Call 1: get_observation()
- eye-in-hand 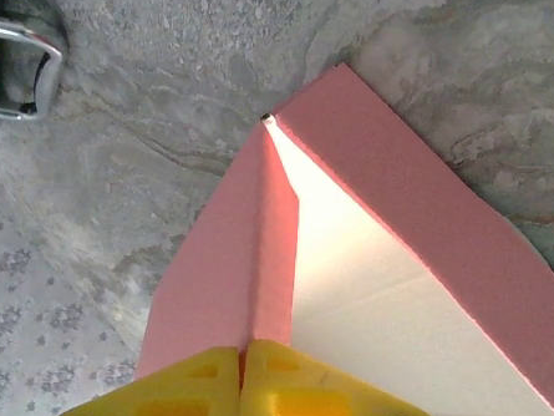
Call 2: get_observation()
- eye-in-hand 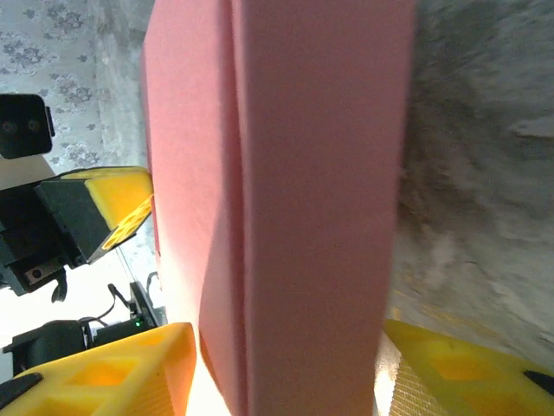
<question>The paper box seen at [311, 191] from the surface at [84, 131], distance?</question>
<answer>66.5 centimeters</answer>
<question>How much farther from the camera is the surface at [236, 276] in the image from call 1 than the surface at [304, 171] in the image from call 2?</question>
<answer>6.5 centimeters</answer>
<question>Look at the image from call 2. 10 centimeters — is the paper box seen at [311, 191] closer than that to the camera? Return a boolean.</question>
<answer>true</answer>
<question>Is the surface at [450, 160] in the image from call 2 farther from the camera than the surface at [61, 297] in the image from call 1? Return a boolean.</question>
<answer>false</answer>
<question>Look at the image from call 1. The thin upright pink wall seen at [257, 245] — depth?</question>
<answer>12.1 centimeters</answer>
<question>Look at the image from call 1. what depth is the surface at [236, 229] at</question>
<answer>13.5 centimeters</answer>
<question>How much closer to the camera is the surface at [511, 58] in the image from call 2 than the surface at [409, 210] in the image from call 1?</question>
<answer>5.2 centimeters</answer>
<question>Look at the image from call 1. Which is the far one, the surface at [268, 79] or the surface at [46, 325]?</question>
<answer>the surface at [46, 325]</answer>
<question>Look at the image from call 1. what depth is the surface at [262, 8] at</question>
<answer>12.7 centimeters</answer>
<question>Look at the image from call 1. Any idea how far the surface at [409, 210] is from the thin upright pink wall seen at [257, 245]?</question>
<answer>3.7 centimeters</answer>
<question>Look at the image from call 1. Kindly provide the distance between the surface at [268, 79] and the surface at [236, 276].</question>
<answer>5.9 centimeters</answer>
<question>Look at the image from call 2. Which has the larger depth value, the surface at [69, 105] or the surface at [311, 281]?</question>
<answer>the surface at [69, 105]</answer>
